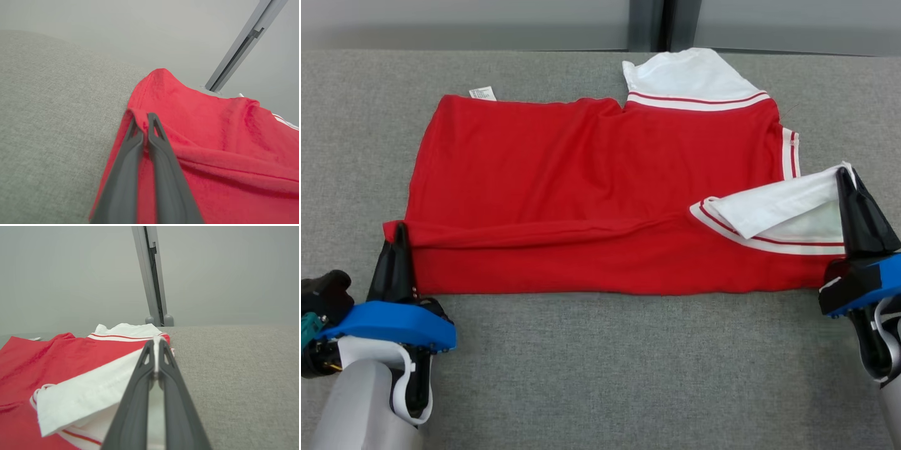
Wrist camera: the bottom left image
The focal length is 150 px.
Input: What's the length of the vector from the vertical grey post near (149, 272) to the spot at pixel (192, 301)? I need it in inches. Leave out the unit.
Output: 7.3
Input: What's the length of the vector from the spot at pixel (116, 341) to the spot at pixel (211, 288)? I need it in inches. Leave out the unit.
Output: 15.7
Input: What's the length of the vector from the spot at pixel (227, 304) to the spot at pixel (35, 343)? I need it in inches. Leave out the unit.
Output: 22.6
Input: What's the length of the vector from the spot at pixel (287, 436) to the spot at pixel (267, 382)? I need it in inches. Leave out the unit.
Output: 2.3
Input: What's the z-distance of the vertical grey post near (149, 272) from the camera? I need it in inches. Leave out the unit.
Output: 20.9
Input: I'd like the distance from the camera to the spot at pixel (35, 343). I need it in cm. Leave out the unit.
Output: 31.4
